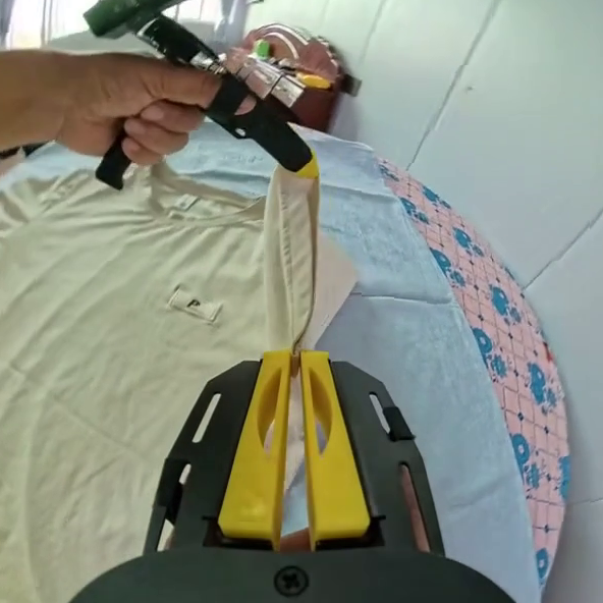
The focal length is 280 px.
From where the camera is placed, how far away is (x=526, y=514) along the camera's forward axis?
0.975ft

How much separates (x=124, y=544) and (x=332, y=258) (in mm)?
512

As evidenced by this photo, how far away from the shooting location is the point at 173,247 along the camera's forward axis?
45.2cm

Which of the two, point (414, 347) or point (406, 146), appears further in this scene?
point (406, 146)

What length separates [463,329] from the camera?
515 mm

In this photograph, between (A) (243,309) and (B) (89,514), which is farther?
(A) (243,309)

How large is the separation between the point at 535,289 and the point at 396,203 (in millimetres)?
494

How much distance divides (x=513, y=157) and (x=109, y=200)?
3.576 feet

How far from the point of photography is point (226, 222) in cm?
52.0

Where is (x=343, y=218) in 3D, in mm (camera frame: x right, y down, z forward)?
(93, -186, 627)

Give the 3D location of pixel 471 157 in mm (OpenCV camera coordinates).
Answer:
(576, -528, 847)

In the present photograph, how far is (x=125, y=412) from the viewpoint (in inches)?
10.72

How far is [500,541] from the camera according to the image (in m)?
0.264

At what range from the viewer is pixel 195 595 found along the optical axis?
30mm

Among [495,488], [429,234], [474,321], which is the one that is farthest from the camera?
[429,234]

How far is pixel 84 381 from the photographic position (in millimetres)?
278

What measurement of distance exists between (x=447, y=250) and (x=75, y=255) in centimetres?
81.4

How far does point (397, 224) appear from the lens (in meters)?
0.679

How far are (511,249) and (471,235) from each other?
0.142 m

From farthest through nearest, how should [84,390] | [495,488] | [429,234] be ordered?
[429,234], [495,488], [84,390]

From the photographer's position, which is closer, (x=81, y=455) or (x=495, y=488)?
(x=81, y=455)

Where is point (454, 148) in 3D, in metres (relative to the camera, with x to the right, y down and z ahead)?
(0.544, -0.581, 0.896)

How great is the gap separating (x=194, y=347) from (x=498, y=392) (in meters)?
0.542
